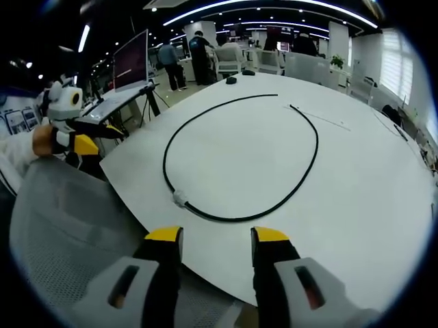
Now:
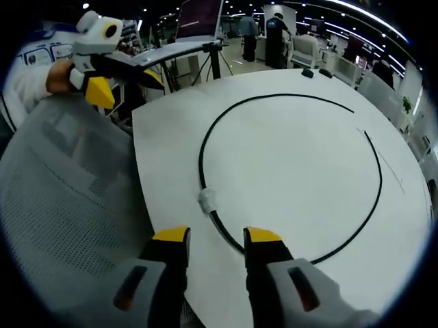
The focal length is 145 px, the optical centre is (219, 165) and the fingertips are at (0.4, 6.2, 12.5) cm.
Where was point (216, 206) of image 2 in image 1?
[187, 198]
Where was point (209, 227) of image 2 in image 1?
[189, 216]
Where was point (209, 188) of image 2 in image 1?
[178, 190]
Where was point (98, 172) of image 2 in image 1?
[93, 221]
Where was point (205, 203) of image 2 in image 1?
[179, 199]
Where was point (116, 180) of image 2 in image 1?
[109, 224]
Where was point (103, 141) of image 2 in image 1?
[87, 192]
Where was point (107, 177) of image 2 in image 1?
[101, 223]
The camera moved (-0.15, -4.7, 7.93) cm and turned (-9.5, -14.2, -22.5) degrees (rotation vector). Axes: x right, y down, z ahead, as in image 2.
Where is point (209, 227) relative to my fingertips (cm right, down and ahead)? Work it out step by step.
Same point in image 1: (189, 216)
Lens distortion: small
Without the rotation = (189, 216) rotated by (9.5, 14.2, 22.5) degrees = (213, 182)
Parallax in y = 182 - 227 = -45 px
Pixels from centre = 182 - 165 = 17 px
Depth = (focal length * move down - pixels from centre * move ahead) / parallax = (145 * (-4.7) - 17 * 7.93) / (-45) = (-681.5 - 134.81) / (-45) = -816.31 / (-45) = 18.1 cm
Right of the camera ~ -1.4 cm
Down from the camera ~ 8.3 cm
From the fingertips = (right, down, depth) - fingertips = (-1.4, 8.3, 18.1) - (0.4, 6.2, 12.5) = (-1.8, 2.1, 5.6) cm
Would closing now pinch that exact spot? no
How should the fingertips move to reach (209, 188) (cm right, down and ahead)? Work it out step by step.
Same point in image 1: (178, 190)
Lens distortion: small
Without the rotation = (178, 190) rotated by (9.5, 14.2, 22.5) degrees = (213, 156)
Parallax in y = 156 - 188 = -32 px
Pixels from centre = 156 - 165 = -9 px
Depth = (focal length * move down - pixels from centre * move ahead) / parallax = (145 * (-4.7) - (-9) * 7.93) / (-32) = (-681.5 - (-71.37)) / (-32) = -610.13 / (-32) = 19.1 cm
Right of the camera = (x - centre x) * depth / focal length = (209 - 219) * 19.1 / 145 = -1.3 cm
Down from the camera = (y - centre y) * depth / focal length = (188 - 165) * 19.1 / 145 = 3.0 cm
From the fingertips = (right, down, depth) - fingertips = (-1.3, 3.0, 19.1) - (0.4, 6.2, 12.5) = (-1.7, -3.2, 6.6) cm
Would closing now pinch that exact spot? no
